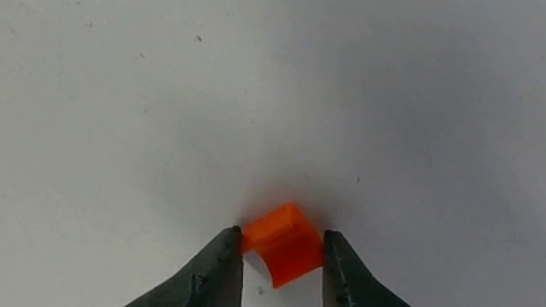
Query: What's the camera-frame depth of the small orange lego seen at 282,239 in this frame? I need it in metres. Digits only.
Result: 0.143
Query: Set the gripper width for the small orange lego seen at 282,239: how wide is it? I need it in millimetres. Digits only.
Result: 15
